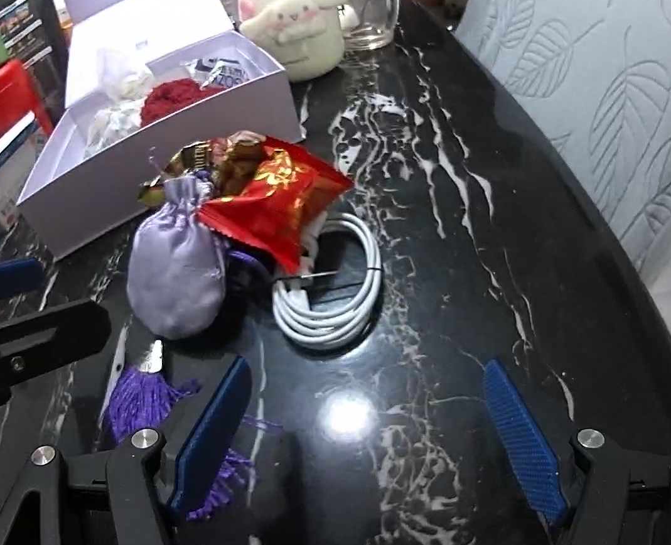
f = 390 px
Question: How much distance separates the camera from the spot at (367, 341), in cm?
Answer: It's roughly 16.1 cm from the lens.

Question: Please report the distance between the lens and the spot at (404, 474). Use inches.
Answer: I'd estimate 4.8 in.

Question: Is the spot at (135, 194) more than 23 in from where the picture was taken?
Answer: no

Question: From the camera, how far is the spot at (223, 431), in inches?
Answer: The spot at (223, 431) sits about 3.8 in away.

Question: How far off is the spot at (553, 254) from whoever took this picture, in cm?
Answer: Maybe 17.0 cm.

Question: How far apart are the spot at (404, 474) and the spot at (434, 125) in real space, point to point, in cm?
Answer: Best guess: 23.1 cm.

